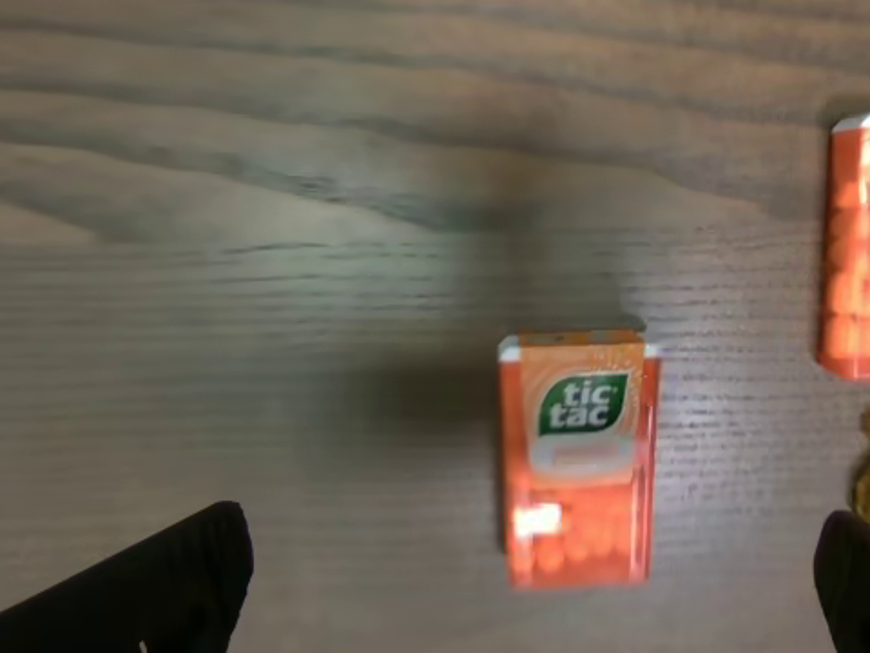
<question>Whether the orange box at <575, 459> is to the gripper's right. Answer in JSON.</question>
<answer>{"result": true}</answer>
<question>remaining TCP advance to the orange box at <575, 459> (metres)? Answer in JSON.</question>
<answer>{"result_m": 0.042}</answer>
